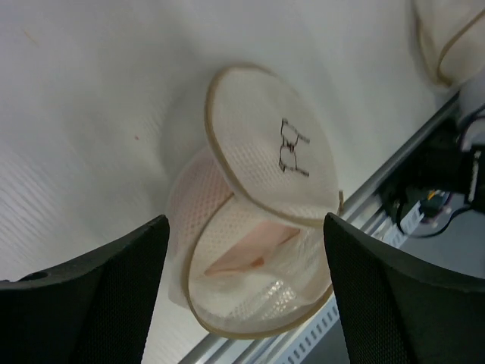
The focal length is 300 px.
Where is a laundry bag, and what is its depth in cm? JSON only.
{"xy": [251, 200], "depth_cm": 20.7}
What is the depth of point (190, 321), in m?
0.299
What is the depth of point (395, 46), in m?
0.392
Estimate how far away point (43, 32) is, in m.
0.206
